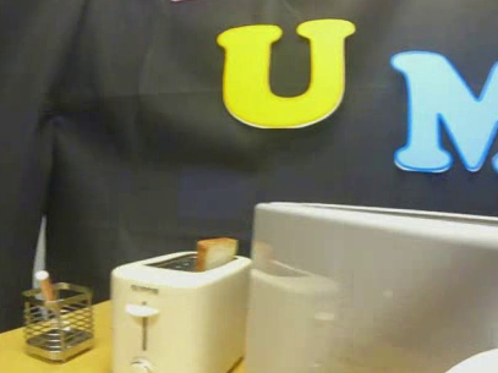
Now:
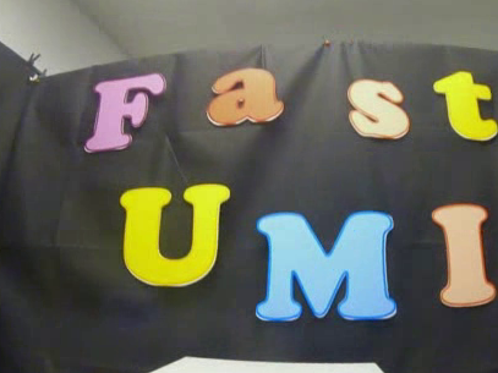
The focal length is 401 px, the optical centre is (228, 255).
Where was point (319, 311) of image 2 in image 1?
[472, 163]
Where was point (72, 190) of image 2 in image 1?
[157, 38]
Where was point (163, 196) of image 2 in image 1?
[271, 32]
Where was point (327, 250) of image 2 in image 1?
[476, 94]
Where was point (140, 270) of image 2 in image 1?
[246, 113]
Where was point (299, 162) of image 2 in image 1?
[429, 7]
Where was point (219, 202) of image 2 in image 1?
[343, 36]
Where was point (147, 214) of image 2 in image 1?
[252, 51]
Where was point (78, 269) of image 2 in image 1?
[167, 117]
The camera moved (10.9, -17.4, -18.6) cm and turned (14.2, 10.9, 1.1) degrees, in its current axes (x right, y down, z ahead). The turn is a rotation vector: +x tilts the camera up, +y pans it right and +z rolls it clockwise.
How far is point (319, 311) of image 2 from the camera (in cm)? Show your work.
Match in image 1: (472, 163)
Lens distortion: too large to triangulate
Depth by eye ~ 92.1 cm
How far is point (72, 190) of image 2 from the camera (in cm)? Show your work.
Match in image 1: (157, 38)
Lens distortion: too large to triangulate
Depth by eye ~ 111.7 cm
